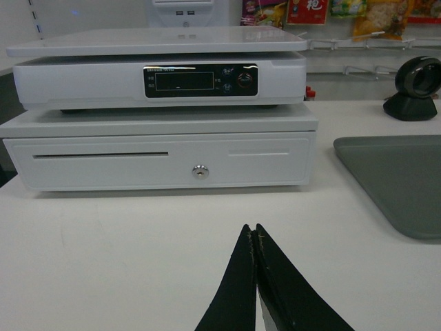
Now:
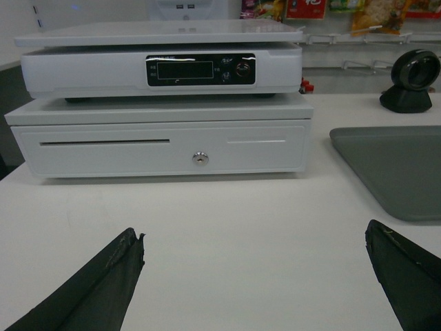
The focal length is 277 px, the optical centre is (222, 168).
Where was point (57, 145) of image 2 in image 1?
[51, 157]
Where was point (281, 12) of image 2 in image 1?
[282, 18]
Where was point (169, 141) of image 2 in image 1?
[167, 153]
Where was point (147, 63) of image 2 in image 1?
[145, 73]
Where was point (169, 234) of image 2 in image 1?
[168, 253]
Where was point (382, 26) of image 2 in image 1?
[385, 32]
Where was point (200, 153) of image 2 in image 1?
[200, 166]
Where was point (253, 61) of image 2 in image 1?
[255, 71]
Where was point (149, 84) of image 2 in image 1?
[147, 95]
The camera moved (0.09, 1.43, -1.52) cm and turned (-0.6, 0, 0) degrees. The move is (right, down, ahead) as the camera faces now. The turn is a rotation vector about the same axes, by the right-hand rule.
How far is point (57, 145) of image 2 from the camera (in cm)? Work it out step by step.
Match in image 1: (51, 157)
Lens distortion: small
Without the rotation = (51, 157) rotated by (0.6, 0, 0) degrees = (51, 154)
Parallax in y = 154 - 145 = 9 px, too small to triangulate
Estimated depth: about 38.1 cm
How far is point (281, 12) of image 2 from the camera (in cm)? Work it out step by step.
Match in image 1: (282, 18)
Lens distortion: small
Without the rotation = (282, 18) rotated by (0.6, 0, 0) degrees = (282, 14)
Parallax in y = 14 - 12 = 2 px, too small to triangulate
Estimated depth: about 105.9 cm
